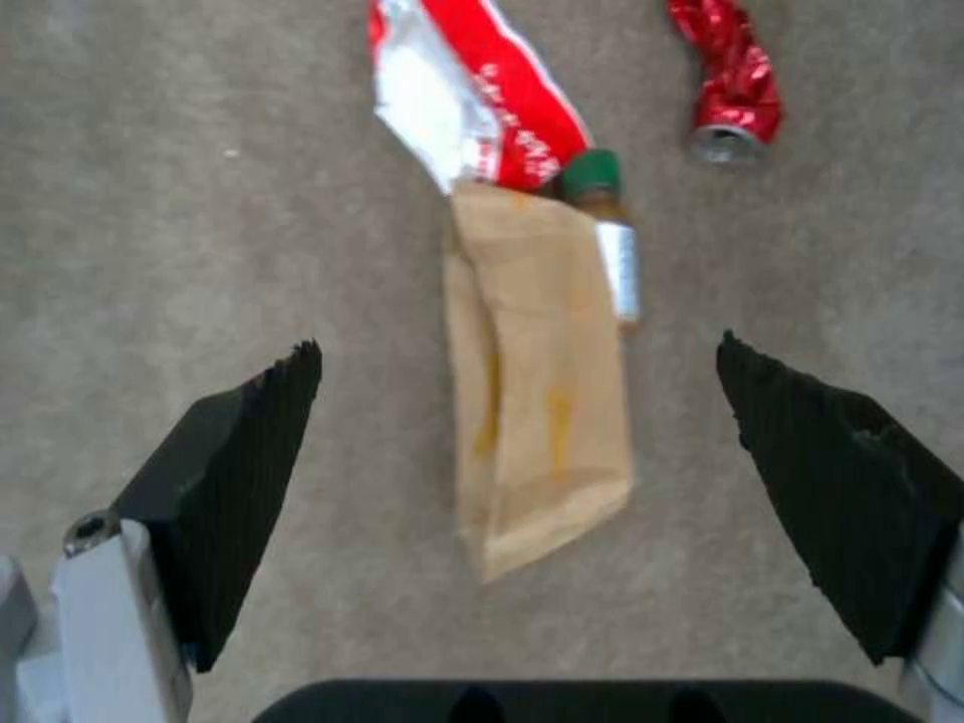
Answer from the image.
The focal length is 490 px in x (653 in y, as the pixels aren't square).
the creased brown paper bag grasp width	115 millimeters
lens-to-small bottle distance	337 millimeters
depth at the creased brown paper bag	292 millimeters
